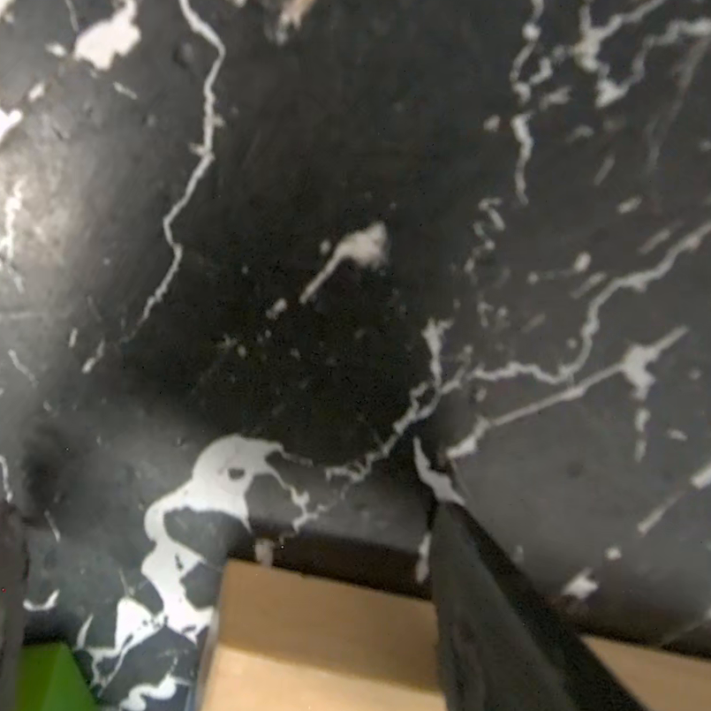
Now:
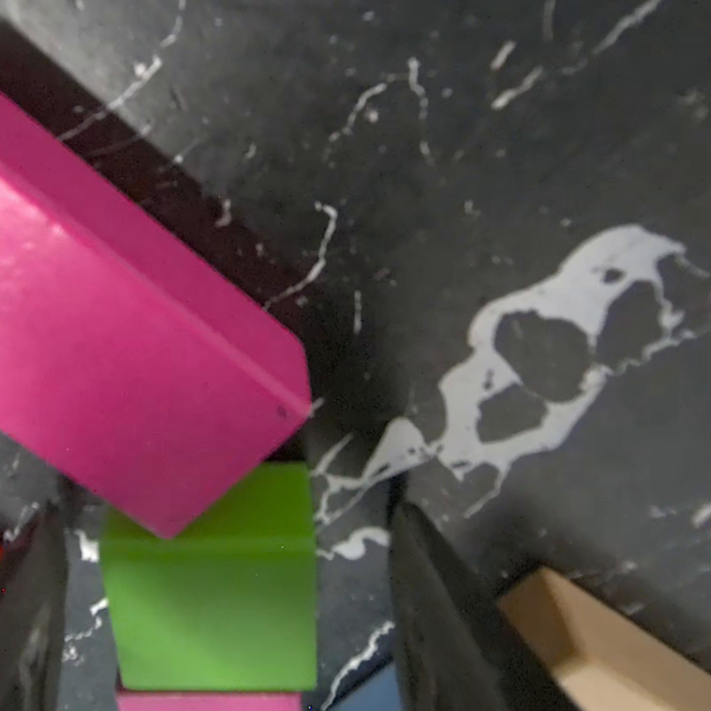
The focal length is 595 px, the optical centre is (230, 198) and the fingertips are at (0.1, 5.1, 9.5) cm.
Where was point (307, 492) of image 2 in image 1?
[76, 664]
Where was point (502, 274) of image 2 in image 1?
[149, 483]
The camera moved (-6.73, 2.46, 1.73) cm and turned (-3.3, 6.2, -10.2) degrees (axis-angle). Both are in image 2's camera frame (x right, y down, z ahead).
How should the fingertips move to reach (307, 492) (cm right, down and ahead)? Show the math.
In image 1: (76, 664)
Lens distortion: small
Corrected for the turn = (76, 664) rotated by (3.3, -6.2, 10.2) degrees = (-65, 589)
Shift in x = -65 - 307 = -372 px
Pixels from centre = -65 - 230 = -295 px
Depth = (focal length × move right - pixels from centre × move ahead) / shift = (595 × (-6.73) - (-295) × 1.73) / (-372) = (-4004.35 - (-510.35)) / (-372) = -3494 / (-372) = 9.4 cm
Right of the camera ≈ 1.2 cm
Down from the camera ≈ 4.3 cm
From the fingertips = (right, down, depth) - fingertips = (1.2, 4.3, 9.4) - (0.1, 5.1, 9.5) = (1.1, -0.8, -0.1) cm
Between the fingers? yes
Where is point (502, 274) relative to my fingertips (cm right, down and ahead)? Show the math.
In image 1: (149, 483)
Lens distortion: small
Corrected for the turn = (149, 483) rotated by (3.3, -6.2, 10.2) degrees = (39, 424)
Shift in x = 39 - 502 = -463 px
Pixels from centre = 39 - 230 = -191 px
Depth = (focal length × move right - pixels from centre × move ahead) / shift = (595 × (-6.73) - (-191) × 1.73) / (-463) = (-4004.35 - (-330.43)) / (-463) = -3673.92 / (-463) = 7.9 cm
Right of the camera = (x - centre x) × depth / focal length = (502 - 230) × 7.9 / 595 = 3.6 cm
Down from the camera = (y - centre y) × depth / focal length = (274 - 198) × 7.9 / 595 = 1.0 cm
From the fingertips = (right, down, depth) - fingertips = (3.6, 1.0, 7.9) - (0.1, 5.1, 9.5) = (3.5, -4.1, -1.6) cm
Between the fingers? no
